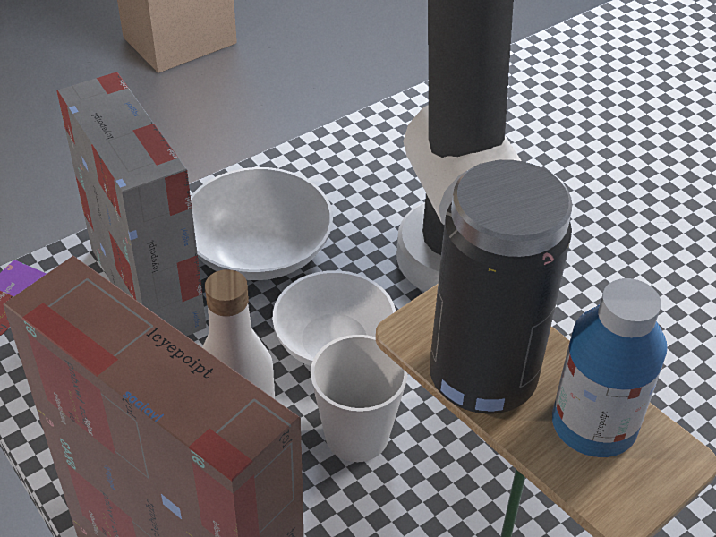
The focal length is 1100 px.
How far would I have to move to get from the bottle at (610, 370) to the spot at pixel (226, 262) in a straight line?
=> 59.9 cm
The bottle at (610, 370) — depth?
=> 57.6 cm
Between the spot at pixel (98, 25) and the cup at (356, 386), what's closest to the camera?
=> the cup at (356, 386)
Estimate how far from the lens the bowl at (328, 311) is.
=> 106.6 cm
